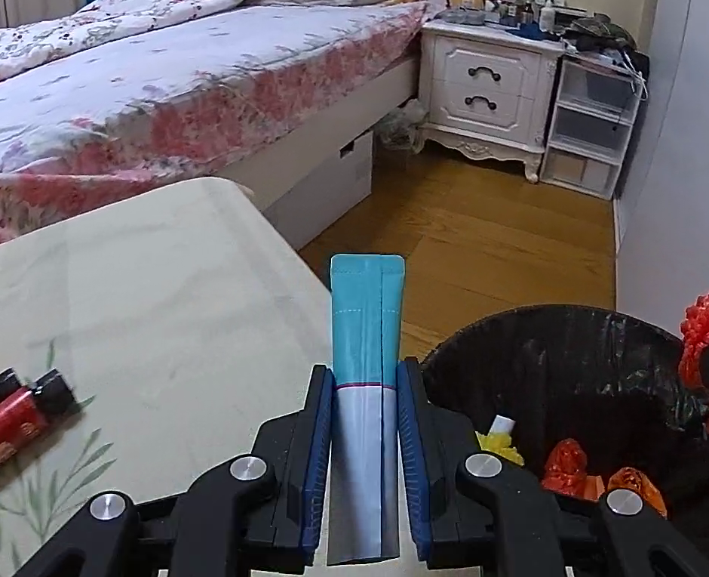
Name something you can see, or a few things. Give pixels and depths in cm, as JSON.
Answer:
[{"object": "bed", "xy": [147, 89], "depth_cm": 68.1}, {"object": "bin", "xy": [553, 353], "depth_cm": 35.4}, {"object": "red lighter", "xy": [10, 424], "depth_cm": 16.7}, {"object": "white nightstand", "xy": [486, 89], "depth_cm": 157.4}, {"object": "cream floral cloth", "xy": [93, 301], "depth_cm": 25.9}]

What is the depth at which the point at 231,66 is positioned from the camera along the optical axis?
0.82 m

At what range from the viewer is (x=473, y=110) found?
164.6cm

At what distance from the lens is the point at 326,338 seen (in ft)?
0.79

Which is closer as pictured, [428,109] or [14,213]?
[14,213]

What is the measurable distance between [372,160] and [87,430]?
5.238 ft

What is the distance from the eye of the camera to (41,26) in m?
1.40

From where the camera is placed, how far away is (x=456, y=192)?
162.4cm

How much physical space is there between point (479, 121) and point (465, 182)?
0.25 m

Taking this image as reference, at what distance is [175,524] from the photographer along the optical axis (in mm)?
67

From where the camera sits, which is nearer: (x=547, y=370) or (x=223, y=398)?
(x=223, y=398)

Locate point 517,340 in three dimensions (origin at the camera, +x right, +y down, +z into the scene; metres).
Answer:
(0.131, 0.043, 0.357)

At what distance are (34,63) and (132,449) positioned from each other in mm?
1336

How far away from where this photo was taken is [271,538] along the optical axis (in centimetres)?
6.5

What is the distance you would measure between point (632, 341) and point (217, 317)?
0.32m

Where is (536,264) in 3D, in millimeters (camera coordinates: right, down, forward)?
(550, -68, 1324)

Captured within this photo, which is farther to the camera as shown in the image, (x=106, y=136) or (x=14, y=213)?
(x=106, y=136)

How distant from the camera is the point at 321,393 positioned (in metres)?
0.11
